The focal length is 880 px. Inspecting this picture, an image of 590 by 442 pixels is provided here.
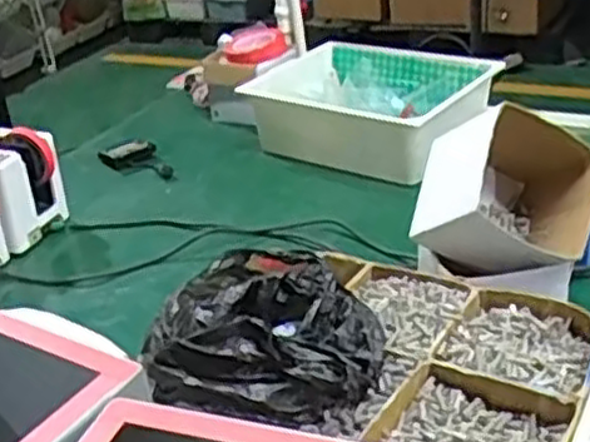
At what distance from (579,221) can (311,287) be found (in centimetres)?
28.8

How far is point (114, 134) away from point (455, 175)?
2.692 feet

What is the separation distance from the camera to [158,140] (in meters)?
1.550

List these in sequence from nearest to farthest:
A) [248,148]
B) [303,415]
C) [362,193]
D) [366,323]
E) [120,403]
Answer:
[120,403] → [303,415] → [366,323] → [362,193] → [248,148]

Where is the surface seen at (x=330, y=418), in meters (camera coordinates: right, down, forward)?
(0.029, 0.166, 0.732)

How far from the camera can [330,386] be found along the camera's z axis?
714 millimetres

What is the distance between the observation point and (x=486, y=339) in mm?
806

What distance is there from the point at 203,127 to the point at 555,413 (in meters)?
0.981

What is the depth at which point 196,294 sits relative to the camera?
32.23 inches

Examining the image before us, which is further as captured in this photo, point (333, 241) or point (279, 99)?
point (279, 99)

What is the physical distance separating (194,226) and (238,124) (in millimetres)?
360

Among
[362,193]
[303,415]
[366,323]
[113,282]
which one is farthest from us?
[362,193]

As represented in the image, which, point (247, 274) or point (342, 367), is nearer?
point (342, 367)

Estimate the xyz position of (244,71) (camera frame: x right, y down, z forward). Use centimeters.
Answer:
(-8.5, -25.2, 150.2)

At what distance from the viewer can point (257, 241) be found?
3.869 feet

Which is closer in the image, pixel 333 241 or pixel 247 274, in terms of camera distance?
pixel 247 274

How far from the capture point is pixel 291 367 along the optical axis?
71.2cm

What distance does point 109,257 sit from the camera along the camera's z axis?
3.938ft

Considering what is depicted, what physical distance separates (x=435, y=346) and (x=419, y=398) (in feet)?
0.178

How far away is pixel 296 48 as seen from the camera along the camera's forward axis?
5.200ft

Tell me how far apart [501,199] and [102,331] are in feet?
1.598

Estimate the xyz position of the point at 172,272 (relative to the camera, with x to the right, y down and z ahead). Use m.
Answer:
(-0.161, 0.067, 1.148)

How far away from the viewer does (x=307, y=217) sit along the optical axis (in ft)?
4.103
